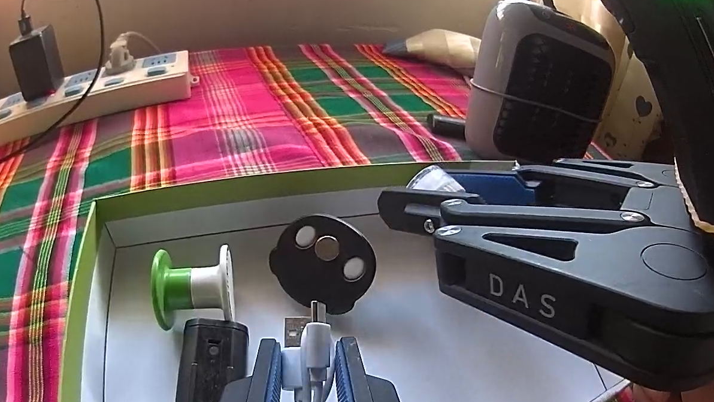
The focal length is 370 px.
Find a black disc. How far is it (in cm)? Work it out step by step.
Location: (321, 260)
Opposite edges: (281, 235), (365, 291)
Apparent size = sqrt((365 - 281)**2 + (291 - 235)**2) = 101 px
Real size ~ 4.5 cm
Distance from the camera = focal length * real size / apparent size = 370 * 4.5 / 101 = 16.5 cm
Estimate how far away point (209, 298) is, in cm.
13.6
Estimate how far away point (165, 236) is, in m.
0.179
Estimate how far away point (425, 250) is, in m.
0.192
